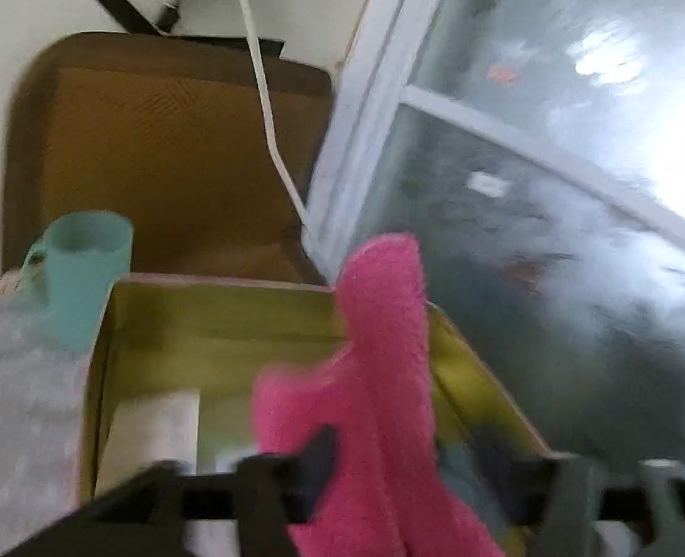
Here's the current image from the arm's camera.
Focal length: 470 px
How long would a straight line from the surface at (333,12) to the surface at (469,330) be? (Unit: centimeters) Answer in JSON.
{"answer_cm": 39.5}
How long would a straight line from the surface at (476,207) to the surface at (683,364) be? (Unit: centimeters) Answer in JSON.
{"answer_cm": 26.6}
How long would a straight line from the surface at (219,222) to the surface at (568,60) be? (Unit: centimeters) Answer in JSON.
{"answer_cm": 38.5}
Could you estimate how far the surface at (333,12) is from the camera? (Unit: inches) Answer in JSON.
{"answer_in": 18.4}
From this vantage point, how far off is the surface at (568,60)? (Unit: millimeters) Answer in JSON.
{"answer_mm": 377}
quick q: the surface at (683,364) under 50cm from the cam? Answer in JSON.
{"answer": true}
